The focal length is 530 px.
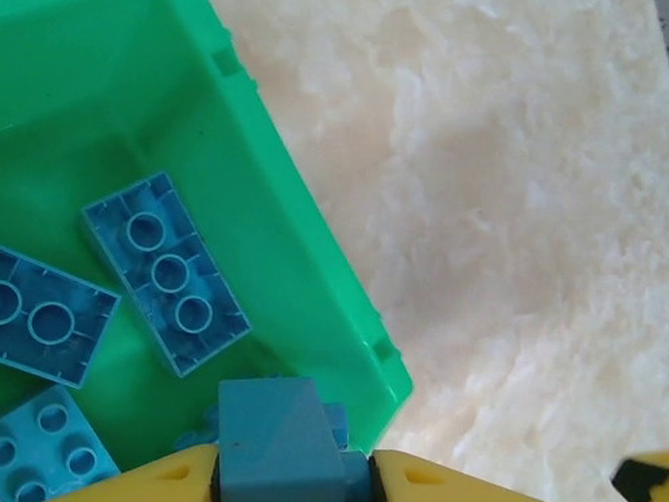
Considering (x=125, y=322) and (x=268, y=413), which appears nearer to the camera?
(x=268, y=413)

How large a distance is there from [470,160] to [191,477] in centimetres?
25.2

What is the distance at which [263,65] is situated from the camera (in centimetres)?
23.0

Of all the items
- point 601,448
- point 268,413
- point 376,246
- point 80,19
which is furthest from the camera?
point 601,448

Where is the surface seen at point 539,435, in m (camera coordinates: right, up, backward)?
(0.118, -0.106, -0.307)

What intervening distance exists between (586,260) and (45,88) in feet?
1.03

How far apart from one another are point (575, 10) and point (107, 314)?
34.6 centimetres

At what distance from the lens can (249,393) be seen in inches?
3.81

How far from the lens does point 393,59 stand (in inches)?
10.65

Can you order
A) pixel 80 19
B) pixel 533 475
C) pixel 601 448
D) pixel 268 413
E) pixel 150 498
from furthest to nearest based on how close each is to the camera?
pixel 601 448, pixel 533 475, pixel 80 19, pixel 268 413, pixel 150 498

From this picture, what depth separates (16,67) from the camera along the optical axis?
5.18 inches

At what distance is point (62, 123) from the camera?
18.2 cm

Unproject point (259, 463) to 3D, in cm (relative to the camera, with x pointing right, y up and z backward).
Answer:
(-1.1, -3.2, -7.7)

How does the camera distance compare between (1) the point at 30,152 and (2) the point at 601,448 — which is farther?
(2) the point at 601,448

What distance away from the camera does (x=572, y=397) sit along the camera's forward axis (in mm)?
326

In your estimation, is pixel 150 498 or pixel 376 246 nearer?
pixel 150 498

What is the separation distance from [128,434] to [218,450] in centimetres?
11.8

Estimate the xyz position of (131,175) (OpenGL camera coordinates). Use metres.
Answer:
(-0.075, 0.028, -0.193)

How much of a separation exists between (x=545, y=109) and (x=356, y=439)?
0.802 ft

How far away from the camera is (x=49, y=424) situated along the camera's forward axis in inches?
5.95

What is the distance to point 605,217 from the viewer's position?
0.36 m

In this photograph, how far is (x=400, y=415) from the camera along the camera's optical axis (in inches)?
10.01

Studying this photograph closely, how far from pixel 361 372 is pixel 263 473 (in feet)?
0.28
